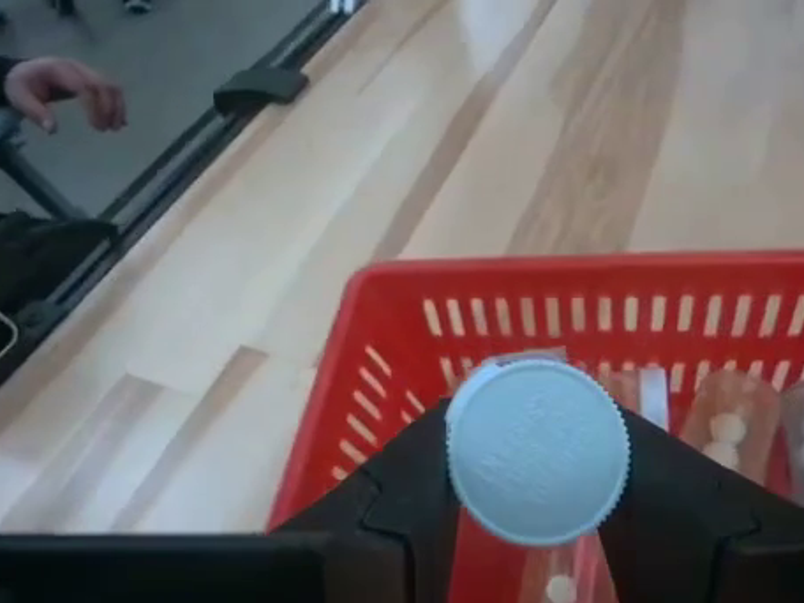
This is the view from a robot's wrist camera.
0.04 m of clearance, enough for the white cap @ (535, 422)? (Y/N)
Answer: Y
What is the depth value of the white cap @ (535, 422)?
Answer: 79 mm
